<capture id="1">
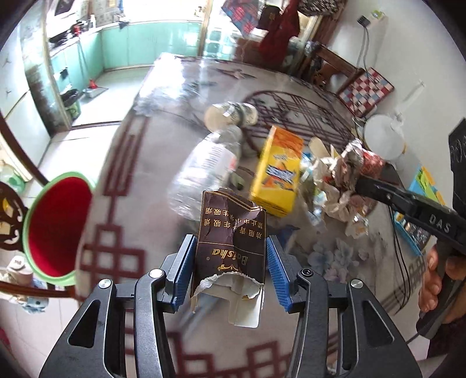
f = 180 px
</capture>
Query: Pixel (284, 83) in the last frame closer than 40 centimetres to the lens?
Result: Nope
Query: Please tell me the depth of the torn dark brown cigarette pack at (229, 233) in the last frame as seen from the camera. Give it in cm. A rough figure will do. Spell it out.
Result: Eleven centimetres
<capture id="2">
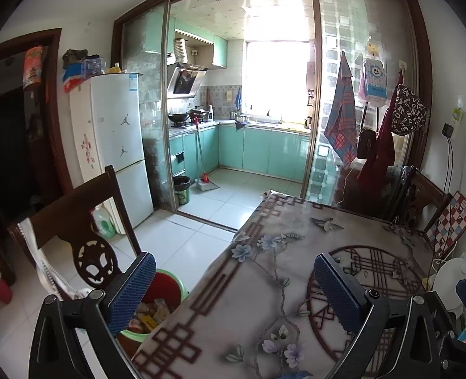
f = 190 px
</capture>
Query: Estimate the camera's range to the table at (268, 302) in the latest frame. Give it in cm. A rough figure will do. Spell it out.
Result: Thirty-six centimetres
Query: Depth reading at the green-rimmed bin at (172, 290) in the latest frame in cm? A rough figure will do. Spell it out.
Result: Fifty-two centimetres
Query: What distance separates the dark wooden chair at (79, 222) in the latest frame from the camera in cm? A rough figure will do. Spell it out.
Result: Forty-four centimetres
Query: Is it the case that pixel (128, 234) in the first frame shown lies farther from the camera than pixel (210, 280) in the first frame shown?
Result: Yep
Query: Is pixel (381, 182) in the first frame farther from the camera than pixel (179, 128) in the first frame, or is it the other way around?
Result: Pixel (179, 128) in the first frame
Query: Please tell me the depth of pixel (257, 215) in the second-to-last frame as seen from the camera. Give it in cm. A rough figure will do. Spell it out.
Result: Twelve centimetres
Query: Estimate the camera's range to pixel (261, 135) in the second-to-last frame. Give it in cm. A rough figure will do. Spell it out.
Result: Thirty-four centimetres
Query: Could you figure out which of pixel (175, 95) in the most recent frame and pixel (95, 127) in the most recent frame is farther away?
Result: Pixel (175, 95) in the most recent frame
